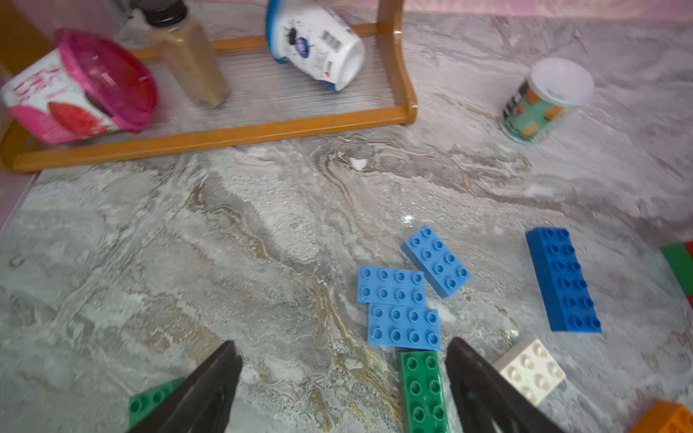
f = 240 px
Q1. Sweeping your eyes left to right across the picture, which one do you see second, the blue brick at <569, 304> or the green brick at <422, 385>?
A1. The blue brick.

Q2. From which side of the photo should a sideways-moving cover start so that the blue brick at <569, 304> stays visible longer than the green brick at <422, 385>, left or right?
A2. Left.

Q3. In the camera view, which side of the blue lego strip at <400, 327>, left or right, faces away from the gripper?
A3. Right.

